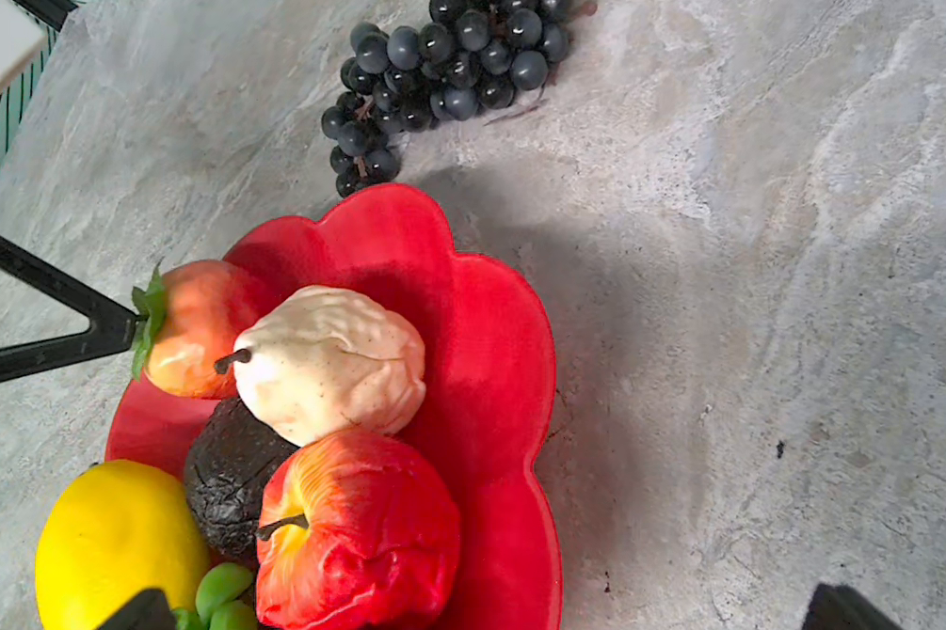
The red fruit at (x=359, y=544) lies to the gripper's left.
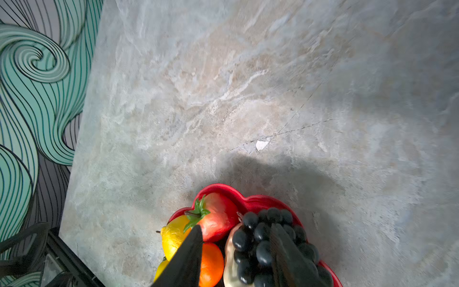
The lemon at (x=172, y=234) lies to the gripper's left.
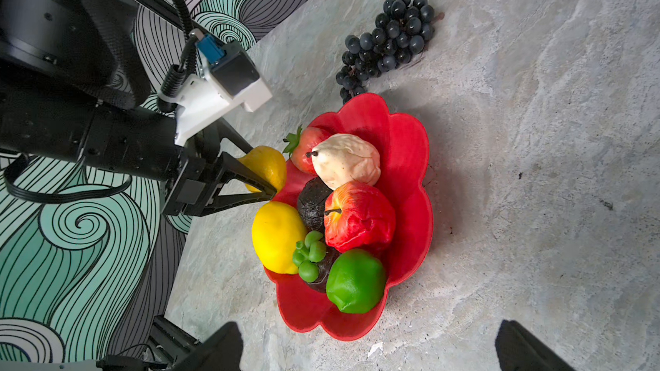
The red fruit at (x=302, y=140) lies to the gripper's left.
